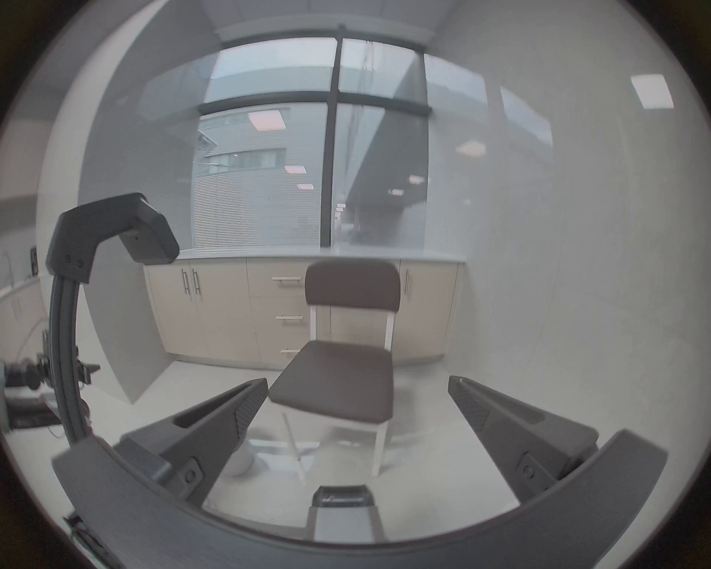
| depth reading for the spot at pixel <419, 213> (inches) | 58.4 |
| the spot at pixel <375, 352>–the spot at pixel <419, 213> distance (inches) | 47.7 |
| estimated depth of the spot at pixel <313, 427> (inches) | 31.5 |
